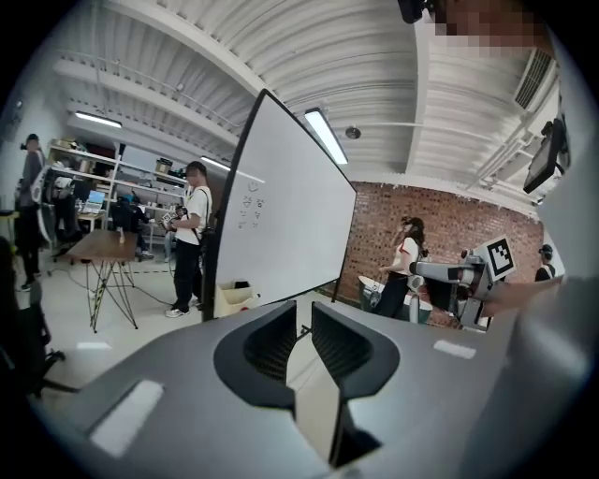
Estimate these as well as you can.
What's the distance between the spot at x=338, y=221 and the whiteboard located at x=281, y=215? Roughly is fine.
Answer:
Around 61 centimetres
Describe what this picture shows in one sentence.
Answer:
A fisheye view past a gripper's dark jaws shows a workshop-like room with several people, a large standing board with some drawings on it, a wooden table, shelves and a brick wall.
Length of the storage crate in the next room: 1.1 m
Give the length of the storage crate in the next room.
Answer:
1.1 m
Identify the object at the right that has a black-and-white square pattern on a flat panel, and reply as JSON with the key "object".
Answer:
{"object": "fiducial marker"}
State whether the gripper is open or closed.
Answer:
Open
